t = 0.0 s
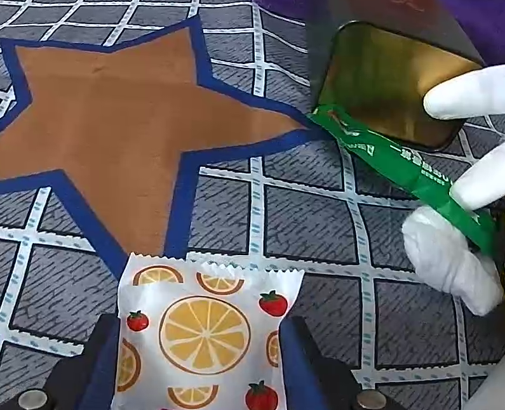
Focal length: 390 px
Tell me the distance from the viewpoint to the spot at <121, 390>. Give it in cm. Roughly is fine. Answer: Roughly 11 centimeters.
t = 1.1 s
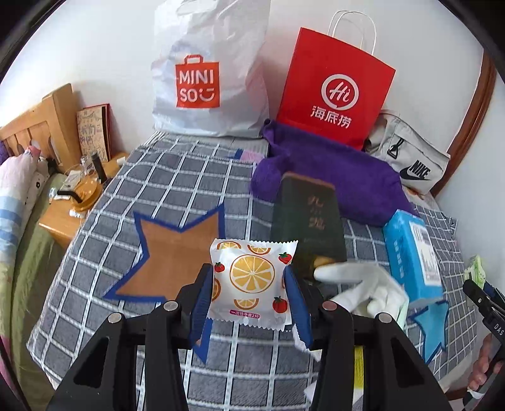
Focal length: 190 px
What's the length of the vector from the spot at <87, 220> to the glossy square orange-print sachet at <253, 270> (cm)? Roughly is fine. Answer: Roughly 25 centimeters.
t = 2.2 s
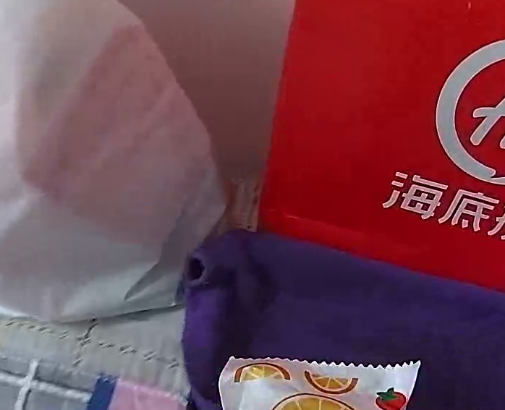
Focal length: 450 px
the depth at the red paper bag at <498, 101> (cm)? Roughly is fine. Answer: Roughly 18 centimeters.
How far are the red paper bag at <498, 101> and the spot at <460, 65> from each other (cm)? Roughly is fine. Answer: Roughly 3 centimeters.
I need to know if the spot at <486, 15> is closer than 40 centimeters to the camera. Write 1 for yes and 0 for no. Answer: 1
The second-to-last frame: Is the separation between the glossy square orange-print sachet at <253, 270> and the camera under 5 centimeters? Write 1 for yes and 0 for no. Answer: 0
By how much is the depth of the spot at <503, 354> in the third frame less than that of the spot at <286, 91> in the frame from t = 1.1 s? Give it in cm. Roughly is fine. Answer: 9 centimeters.
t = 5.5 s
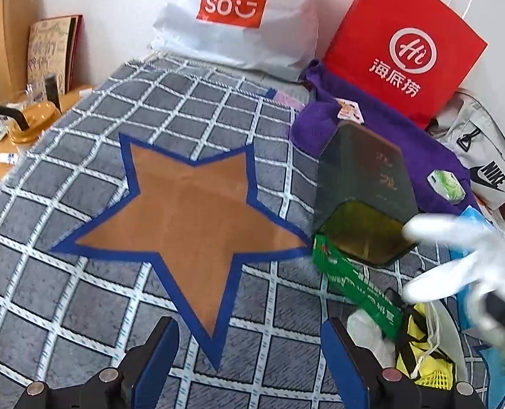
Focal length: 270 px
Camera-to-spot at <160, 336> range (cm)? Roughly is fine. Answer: Roughly 8 centimeters.
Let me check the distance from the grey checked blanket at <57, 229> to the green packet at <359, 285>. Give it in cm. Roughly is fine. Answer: Roughly 22 centimeters.
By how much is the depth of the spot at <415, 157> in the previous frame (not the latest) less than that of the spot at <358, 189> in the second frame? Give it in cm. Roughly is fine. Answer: 14 centimeters.
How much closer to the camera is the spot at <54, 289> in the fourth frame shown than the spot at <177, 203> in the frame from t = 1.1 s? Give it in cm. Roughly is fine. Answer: 14 centimeters.
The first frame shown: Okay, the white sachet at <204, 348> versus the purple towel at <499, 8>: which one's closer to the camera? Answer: The white sachet.
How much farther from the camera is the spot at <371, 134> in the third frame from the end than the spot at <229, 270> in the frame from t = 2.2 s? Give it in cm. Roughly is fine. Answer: 17 centimeters.
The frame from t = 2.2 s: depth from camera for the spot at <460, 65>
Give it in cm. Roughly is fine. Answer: Roughly 18 centimeters.
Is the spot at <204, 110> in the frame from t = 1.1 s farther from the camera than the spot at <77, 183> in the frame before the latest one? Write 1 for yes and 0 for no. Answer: 1
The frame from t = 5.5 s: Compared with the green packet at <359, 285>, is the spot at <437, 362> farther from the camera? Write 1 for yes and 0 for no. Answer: 0
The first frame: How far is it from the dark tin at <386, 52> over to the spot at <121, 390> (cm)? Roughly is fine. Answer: Roughly 17 centimeters.
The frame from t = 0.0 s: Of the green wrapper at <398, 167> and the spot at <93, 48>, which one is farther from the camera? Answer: The spot at <93, 48>.
